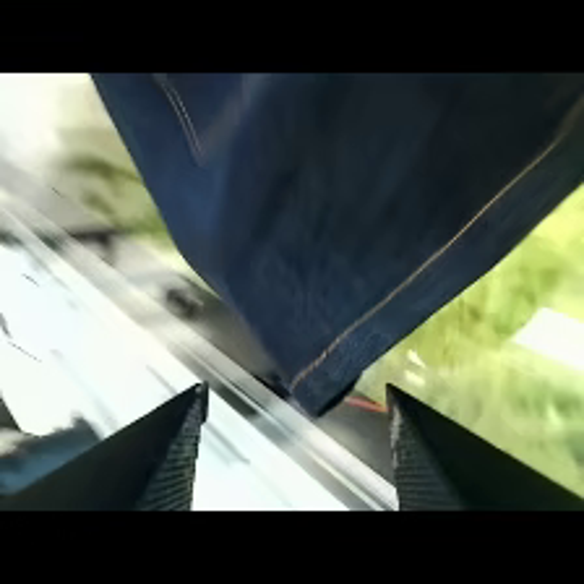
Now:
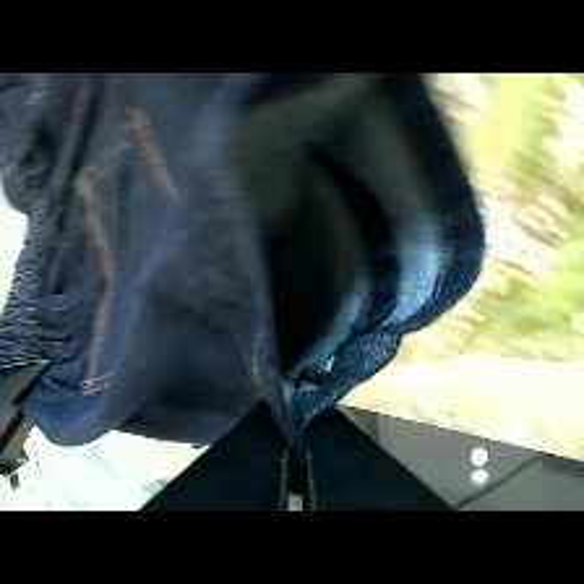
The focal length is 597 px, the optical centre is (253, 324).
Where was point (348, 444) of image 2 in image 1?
on the gripper
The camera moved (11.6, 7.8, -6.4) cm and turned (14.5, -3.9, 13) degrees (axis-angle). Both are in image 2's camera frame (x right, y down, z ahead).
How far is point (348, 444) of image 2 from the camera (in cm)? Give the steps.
Same point in image 1: it moves with the camera, so can't triangulate
Estimated depth ~ 13.0 cm
